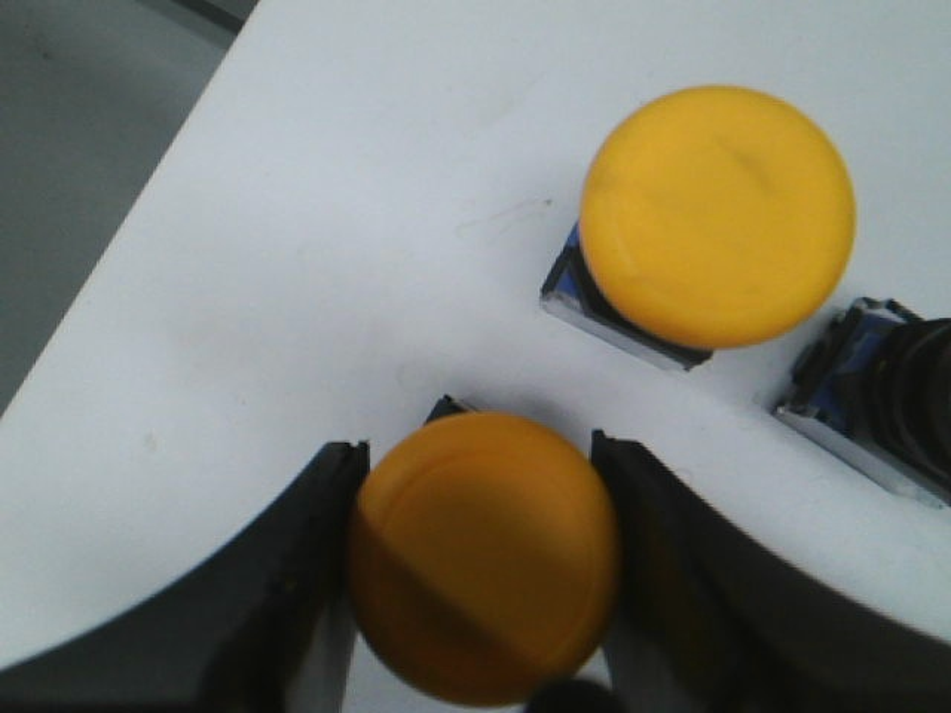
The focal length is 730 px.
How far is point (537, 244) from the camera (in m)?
0.18
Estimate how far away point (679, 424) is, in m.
0.17
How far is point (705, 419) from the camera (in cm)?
17.4
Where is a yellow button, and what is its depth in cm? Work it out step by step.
Pixel: (718, 204)
Edges: (581, 217), (853, 217)
Apparent size = 853 − 581 = 272 px
Actual size ≈ 3.8 cm
Depth = focal length × actual size / apparent size = 730 × 3.8 / 272 = 10.2 cm
